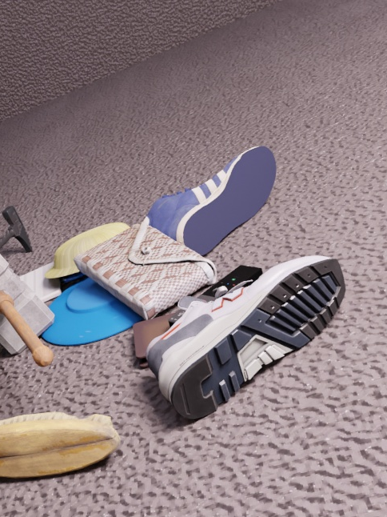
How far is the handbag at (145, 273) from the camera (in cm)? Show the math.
Opposite edges: (75, 257), (216, 279)
Physical size across the view ~ 19.7 cm
Size in pixels = sqrt((216 - 75)**2 + (279 - 257)**2) = 143 px
Focal length ~ 730 px
Distance from the camera = focal length * physical size / size in pixels = 730 * 19.7 / 143 = 100.6 cm
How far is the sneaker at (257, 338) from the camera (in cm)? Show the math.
Opposite edges: (159, 388), (336, 259)
Physical size across the view ~ 23.9 cm
Size in pixels = sqrt((336 - 159)**2 + (388 - 259)**2) = 219 px
Distance from the camera = focal length * physical size / size in pixels = 730 * 23.9 / 219 = 79.7 cm
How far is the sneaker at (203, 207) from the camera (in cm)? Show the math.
Opposite edges: (151, 225), (274, 158)
Physical size across the view ~ 21.8 cm
Size in pixels = sqrt((274 - 151)**2 + (225 - 158)**2) = 140 px
Distance from the camera = focal length * physical size / size in pixels = 730 * 21.8 / 140 = 113.7 cm
